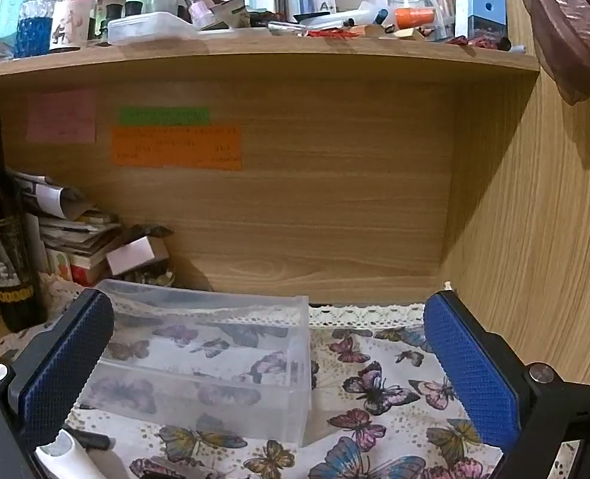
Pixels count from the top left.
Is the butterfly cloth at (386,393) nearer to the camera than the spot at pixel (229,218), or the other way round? The butterfly cloth at (386,393).
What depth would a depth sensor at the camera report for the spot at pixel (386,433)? 312 millimeters.
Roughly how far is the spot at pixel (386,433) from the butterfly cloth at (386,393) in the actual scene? 61 millimeters.
